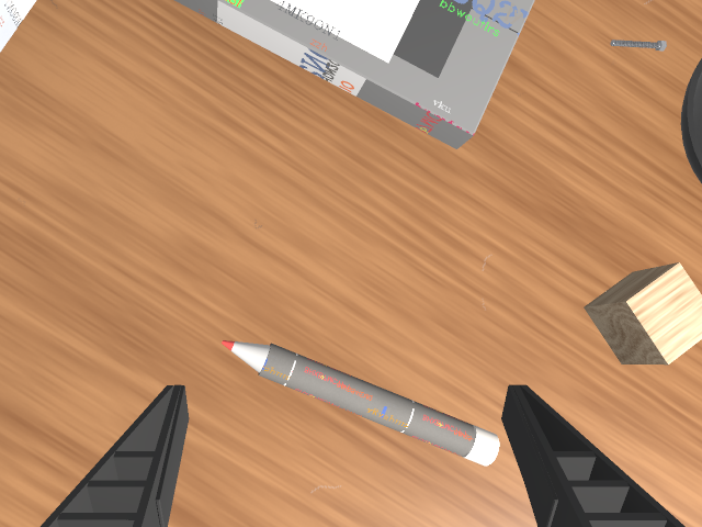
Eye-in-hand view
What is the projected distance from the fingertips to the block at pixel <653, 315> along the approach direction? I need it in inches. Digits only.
4.4
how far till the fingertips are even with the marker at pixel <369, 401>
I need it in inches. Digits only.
3.5
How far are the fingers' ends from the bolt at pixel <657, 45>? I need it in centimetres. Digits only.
27.8
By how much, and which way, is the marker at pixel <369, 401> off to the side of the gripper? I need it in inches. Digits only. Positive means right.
+0.7
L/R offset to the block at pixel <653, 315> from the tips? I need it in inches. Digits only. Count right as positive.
+5.4
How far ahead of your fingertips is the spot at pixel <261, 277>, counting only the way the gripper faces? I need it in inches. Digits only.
5.0
